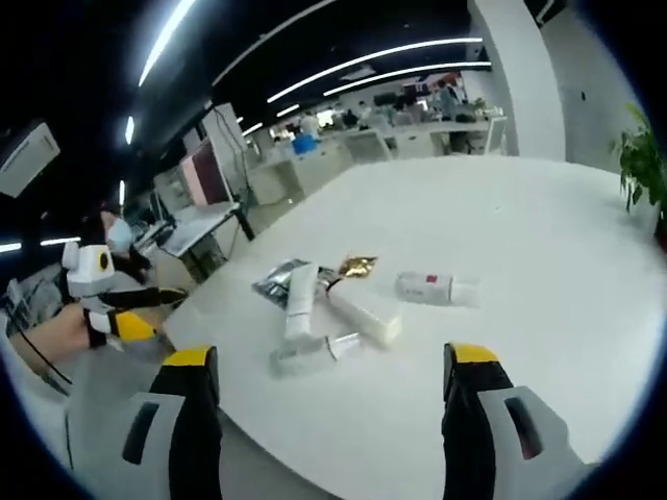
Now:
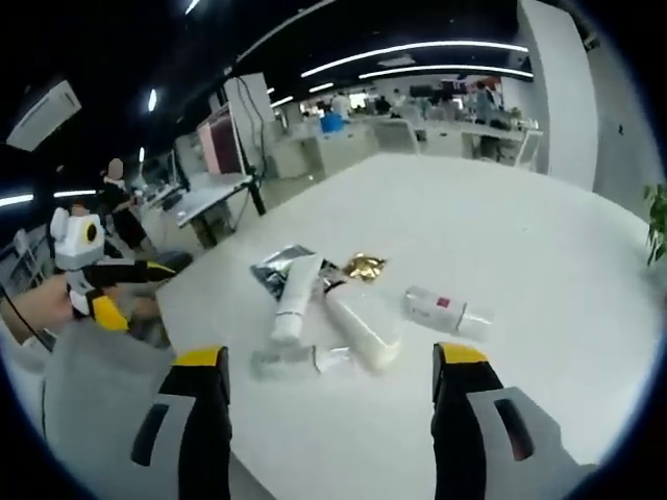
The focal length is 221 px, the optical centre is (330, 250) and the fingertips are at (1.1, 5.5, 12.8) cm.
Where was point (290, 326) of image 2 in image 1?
[301, 325]
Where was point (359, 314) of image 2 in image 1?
[360, 304]
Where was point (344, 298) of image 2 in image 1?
[344, 293]
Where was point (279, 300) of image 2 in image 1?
[286, 306]
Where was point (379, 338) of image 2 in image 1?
[382, 316]
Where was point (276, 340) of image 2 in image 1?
[290, 338]
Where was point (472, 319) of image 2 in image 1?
[460, 287]
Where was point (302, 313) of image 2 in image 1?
[310, 312]
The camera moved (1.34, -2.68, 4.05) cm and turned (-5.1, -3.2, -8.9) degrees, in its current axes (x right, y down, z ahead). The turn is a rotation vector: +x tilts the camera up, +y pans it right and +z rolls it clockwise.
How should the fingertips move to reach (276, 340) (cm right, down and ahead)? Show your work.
Same point in image 1: (290, 338)
Lens distortion: small
Corrected for the turn = (290, 338) rotated by (5.1, 3.2, 8.9) degrees = (292, 309)
Shift in y = 309 - 340 = -31 px
Pixels from centre = 309 - 250 = 59 px
Depth = (focal length · move down - pixels from centre · move ahead) / shift = (221 · (-2.68) - 59 · 4.05) / (-31) = (-592.28 - 238.95) / (-31) = -831.23 / (-31) = 26.8 cm
Right of the camera ≈ -7.0 cm
Down from the camera ≈ 11.8 cm
Offset = (right, down, depth) - fingertips = (-7.0, 11.8, 26.8) - (1.1, 5.5, 12.8) = (-8.1, 6.3, 14.0) cm
Between the fingers? no
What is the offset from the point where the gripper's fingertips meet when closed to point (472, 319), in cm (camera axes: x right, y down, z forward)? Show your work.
Same point in image 1: (460, 287)
Lens distortion: too large to triangulate
Estimated depth ≈ 21.6 cm
Right of the camera ≈ 17.1 cm
Down from the camera ≈ 8.2 cm
Offset = (right, down, depth) - fingertips = (17.1, 8.2, 21.6) - (1.1, 5.5, 12.8) = (16.0, 2.7, 8.8) cm
Between the fingers? no
